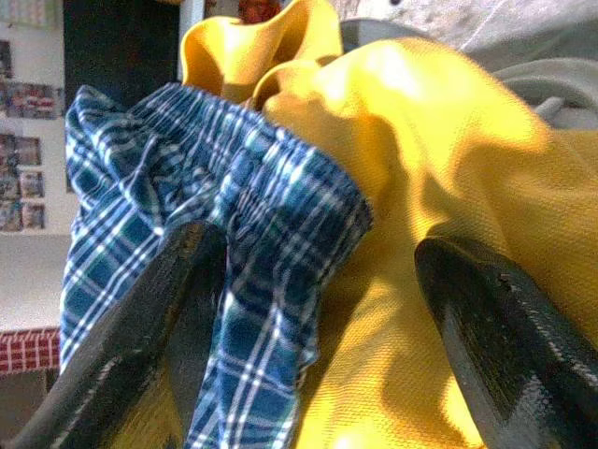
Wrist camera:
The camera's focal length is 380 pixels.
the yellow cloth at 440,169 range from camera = 9.9 cm
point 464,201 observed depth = 9.4 cm
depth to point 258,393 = 10.1 cm
